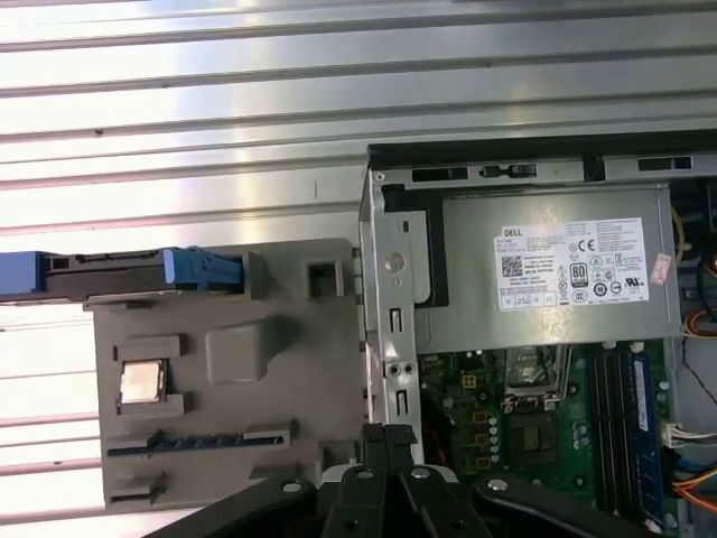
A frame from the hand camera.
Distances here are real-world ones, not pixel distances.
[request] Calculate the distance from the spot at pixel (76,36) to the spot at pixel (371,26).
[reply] 25.8 centimeters
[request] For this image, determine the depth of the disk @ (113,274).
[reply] 22.2 centimeters
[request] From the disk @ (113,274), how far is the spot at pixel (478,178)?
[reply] 18.7 centimeters
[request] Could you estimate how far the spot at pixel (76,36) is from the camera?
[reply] 38.4 centimeters
